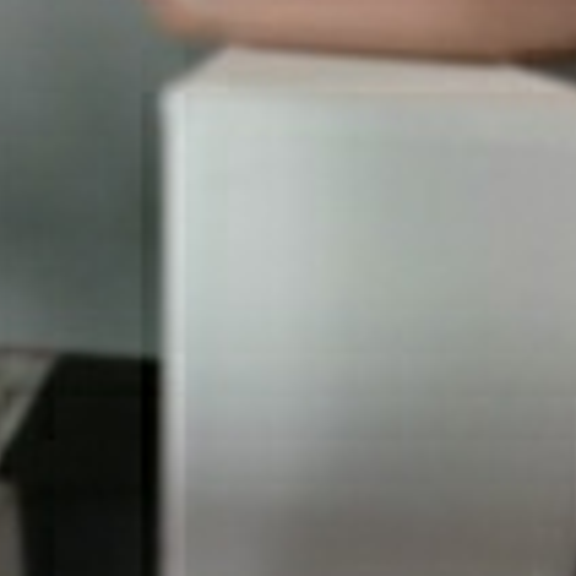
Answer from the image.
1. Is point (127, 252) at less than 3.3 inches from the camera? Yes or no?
No
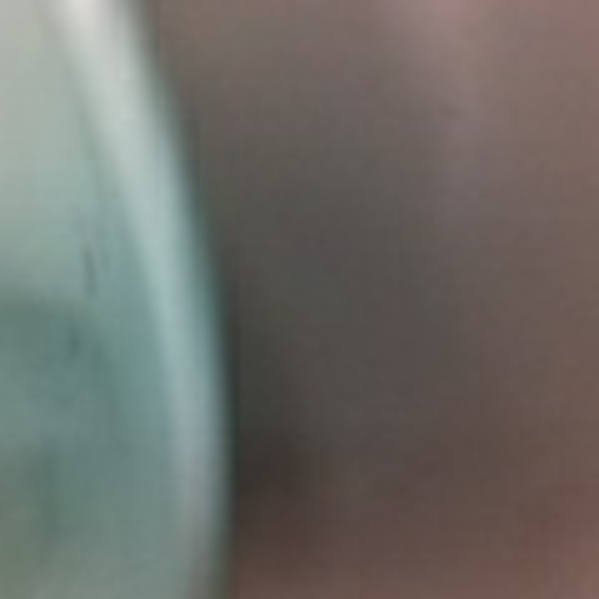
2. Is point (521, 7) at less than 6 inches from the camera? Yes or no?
Yes
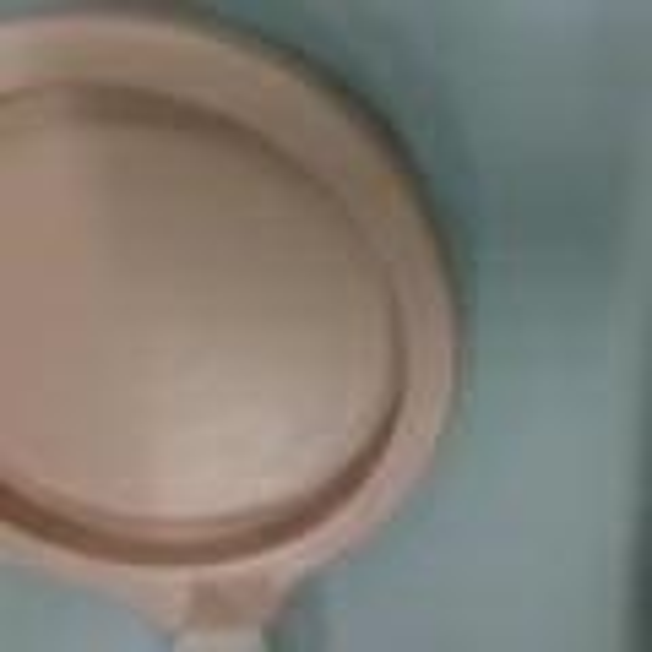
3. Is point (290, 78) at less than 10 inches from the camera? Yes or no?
Yes
